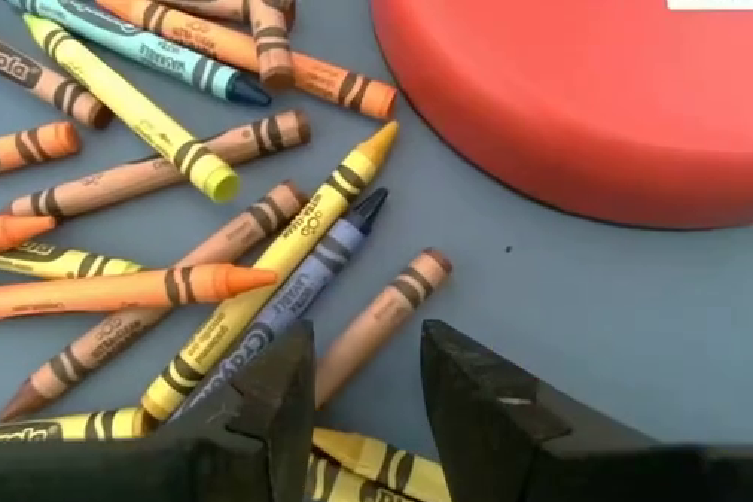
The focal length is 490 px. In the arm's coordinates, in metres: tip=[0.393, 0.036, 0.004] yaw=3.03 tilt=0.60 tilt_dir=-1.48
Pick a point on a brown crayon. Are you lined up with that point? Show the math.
Brown crayon: at (381, 321)
Spot straight below the gripper: (374, 348)
Gap right in the image: about 0.002 m
Gap up in the image: about 0.006 m
Image right, in the arm's axes = (cos(yaw), sin(yaw)) = (cos(3.03), sin(3.03)) = (-0.994, 0.111)
Image up, in the arm's axes = (-sin(yaw), cos(yaw)) = (-0.111, -0.994)
Move = gap right * image right + gap up * image up = 0.002 * (-0.994, 0.111) + 0.006 * (-0.111, -0.994) = (-0.003, -0.006) m
New position = tip + move = (0.393, 0.036) + (-0.003, -0.006) = (0.390, 0.030) m
Distance to move = sqrt((-0.003)^2 + (-0.006)^2) = 0.007 m
Lined up (within 0.02 m)? 0.007 < 0.02, so yes
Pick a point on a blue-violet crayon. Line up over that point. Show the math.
Blue-violet crayon: at (295, 288)
Spot straight below the gripper: (374, 348)
Gap right in the image: about -0.019 m
Gap up in the image: about 0.014 m
Image right, in the arm's axes = (cos(yaw), sin(yaw)) = (cos(3.03), sin(3.03)) = (-0.994, 0.111)
Image up, in the arm's axes = (-sin(yaw), cos(yaw)) = (-0.111, -0.994)
Move = gap right * image right + gap up * image up = -0.019 * (-0.994, 0.111) + 0.014 * (-0.111, -0.994) = (0.017, -0.016) m
New position = tip + move = (0.393, 0.036) + (0.017, -0.016) = (0.410, 0.020) m
Distance to move = sqrt(0.017^2 + (-0.016)^2) = 0.023 m
Lined up before the move (within 0.02 m)? 0.023 >= 0.02, so no
